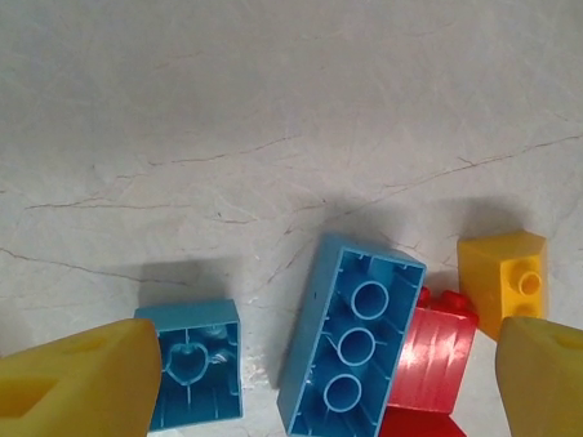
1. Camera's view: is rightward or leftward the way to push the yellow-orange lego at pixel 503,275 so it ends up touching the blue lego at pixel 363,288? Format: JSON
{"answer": "leftward"}
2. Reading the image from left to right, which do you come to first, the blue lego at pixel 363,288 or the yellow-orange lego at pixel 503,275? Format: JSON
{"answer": "the blue lego"}
